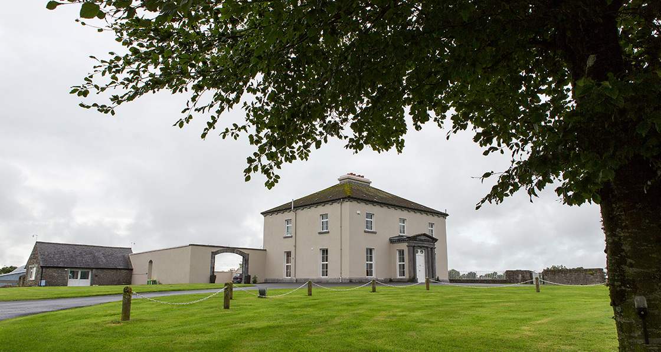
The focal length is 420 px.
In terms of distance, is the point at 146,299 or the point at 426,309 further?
the point at 146,299

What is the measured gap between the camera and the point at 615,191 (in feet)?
14.6

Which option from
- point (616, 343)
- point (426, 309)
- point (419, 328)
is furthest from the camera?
point (426, 309)

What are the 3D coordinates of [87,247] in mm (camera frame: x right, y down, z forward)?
(-24064, 7117, 41500)

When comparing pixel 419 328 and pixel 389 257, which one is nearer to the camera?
pixel 419 328

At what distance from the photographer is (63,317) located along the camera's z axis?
10.5 metres

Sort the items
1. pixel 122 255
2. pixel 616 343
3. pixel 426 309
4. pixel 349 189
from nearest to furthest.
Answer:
1. pixel 616 343
2. pixel 426 309
3. pixel 349 189
4. pixel 122 255

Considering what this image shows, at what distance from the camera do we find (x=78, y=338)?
7.71m

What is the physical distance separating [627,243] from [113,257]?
4518 cm

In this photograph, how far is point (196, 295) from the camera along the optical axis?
16.8m

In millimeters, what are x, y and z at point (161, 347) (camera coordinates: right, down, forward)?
(-2808, 2852, 6973)

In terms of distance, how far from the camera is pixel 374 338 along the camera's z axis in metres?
7.37

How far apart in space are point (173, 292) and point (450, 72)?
743 inches

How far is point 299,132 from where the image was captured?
6000 mm

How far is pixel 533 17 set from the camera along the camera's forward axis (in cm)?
474

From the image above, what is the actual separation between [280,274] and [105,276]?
1853cm

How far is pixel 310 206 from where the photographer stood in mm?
31391

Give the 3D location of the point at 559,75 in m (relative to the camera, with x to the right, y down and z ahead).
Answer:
(3.33, -1.47, 6.10)

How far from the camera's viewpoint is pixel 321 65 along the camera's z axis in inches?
216

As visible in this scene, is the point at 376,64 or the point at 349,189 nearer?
the point at 376,64

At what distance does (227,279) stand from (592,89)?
3624 cm

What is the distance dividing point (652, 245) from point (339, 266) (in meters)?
25.3

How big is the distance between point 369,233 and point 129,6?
27355 millimetres
